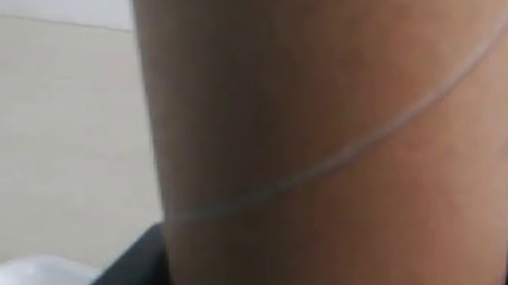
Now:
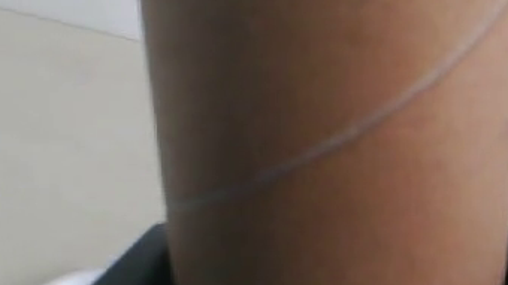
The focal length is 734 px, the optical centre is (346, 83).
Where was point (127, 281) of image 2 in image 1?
on the gripper
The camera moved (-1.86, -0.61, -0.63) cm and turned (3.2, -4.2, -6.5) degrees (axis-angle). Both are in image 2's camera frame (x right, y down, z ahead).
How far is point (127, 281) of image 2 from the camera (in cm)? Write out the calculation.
In image 1: it moves with the camera, so can't triangulate
Depth by eye ≈ 9.4 cm
